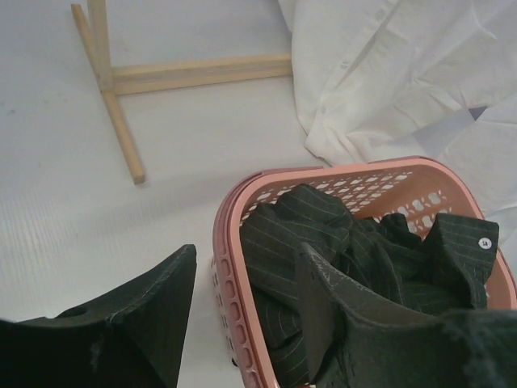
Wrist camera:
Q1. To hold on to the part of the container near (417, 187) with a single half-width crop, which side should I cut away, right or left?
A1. left

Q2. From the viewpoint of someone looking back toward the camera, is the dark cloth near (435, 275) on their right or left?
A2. left

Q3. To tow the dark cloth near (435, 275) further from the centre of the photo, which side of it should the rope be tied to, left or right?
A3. right

